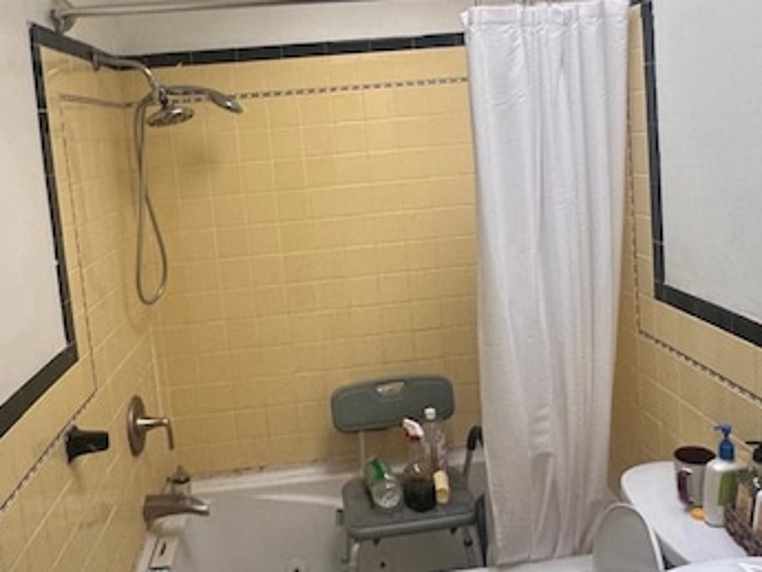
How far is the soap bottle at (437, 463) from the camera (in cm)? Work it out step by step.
Edge pixels: (431, 406), (441, 506)
Actual size ≈ 33.4 cm
Apparent size = √((441 − 431)² + (506 − 406)²) = 100 px
Focal length ≈ 710 px
Depth = focal length × actual size ÷ apparent size = 710 × 33.4 ÷ 100 = 237.1 cm
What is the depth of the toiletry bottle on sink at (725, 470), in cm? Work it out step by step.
Edge pixels: (730, 424), (707, 524)
Actual size ≈ 20.1 cm
Apparent size = √((730 − 707)² + (524 − 424)²) = 103 px
Depth = focal length × actual size ÷ apparent size = 710 × 20.1 ÷ 103 = 138.6 cm
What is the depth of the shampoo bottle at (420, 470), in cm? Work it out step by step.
Edge pixels: (410, 416), (420, 513)
Actual size ≈ 31.0 cm
Apparent size = √((420 − 410)² + (513 − 416)²) = 98 px
Depth = focal length × actual size ÷ apparent size = 710 × 31.0 ÷ 98 = 224.6 cm
